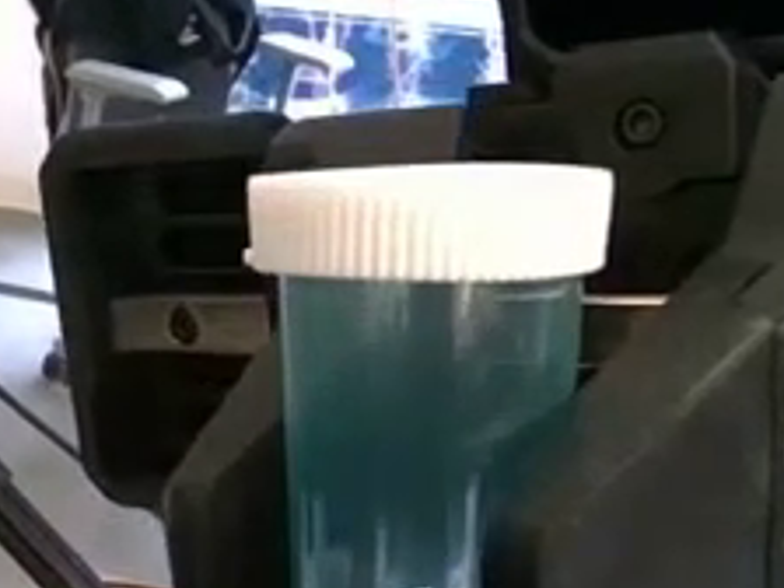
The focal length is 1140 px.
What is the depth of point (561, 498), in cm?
8.2
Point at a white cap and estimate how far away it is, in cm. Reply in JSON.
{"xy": [474, 218], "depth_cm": 7.8}
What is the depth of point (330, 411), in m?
0.086
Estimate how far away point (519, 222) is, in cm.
7.9
